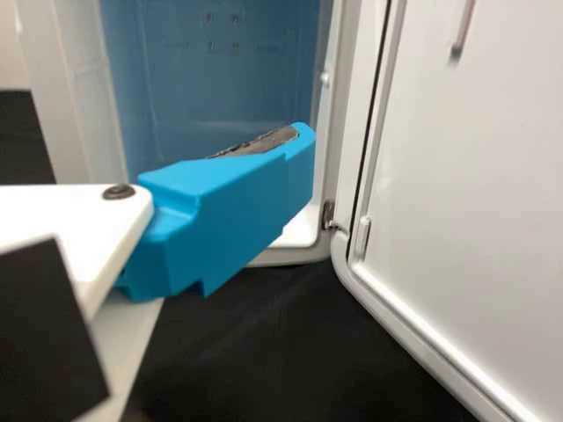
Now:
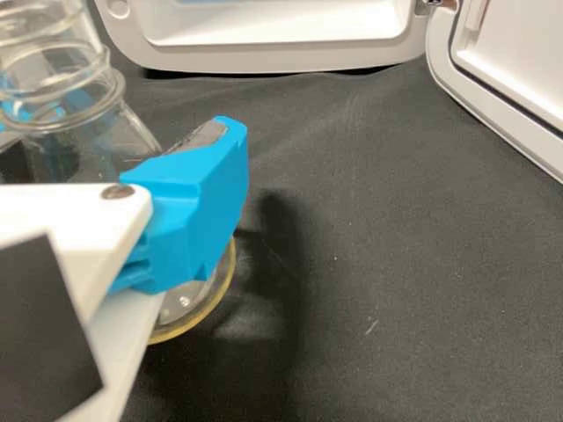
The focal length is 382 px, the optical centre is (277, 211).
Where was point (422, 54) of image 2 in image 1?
[328, 258]
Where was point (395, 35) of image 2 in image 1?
[308, 244]
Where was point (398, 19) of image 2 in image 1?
[310, 231]
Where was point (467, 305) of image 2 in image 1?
out of view
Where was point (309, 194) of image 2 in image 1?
[245, 393]
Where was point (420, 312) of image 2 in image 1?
out of view
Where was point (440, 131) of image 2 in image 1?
[345, 327]
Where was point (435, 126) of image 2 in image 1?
[342, 322]
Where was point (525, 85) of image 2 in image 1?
[398, 299]
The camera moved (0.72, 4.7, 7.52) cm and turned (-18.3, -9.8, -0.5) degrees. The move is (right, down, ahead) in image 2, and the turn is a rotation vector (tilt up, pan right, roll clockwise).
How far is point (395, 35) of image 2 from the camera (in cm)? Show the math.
In image 1: (308, 244)
Lens distortion: small
Without the rotation = (308, 244) rotated by (18.3, 9.8, 0.5) degrees = (378, 120)
Shift in y = 120 - 35 = 85 px
Pixels from centre = 120 - 211 = -91 px
Depth = (focal length · move down - pixels from centre · move ahead) / shift = (382 · 4.7 - (-91) · 7.52) / 85 = (1795.4 - (-684.32)) / 85 = 2479.72 / 85 = 29.2 cm
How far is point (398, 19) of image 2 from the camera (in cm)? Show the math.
In image 1: (310, 231)
Lens distortion: small
Without the rotation = (310, 231) rotated by (18.3, 9.8, 0.5) degrees = (381, 105)
Shift in y = 105 - 19 = 86 px
Pixels from centre = 105 - 211 = -106 px
Depth = (focal length · move down - pixels from centre · move ahead) / shift = (382 · 4.7 - (-106) · 7.52) / 86 = (1795.4 - (-797.12)) / 86 = 2592.52 / 86 = 30.1 cm
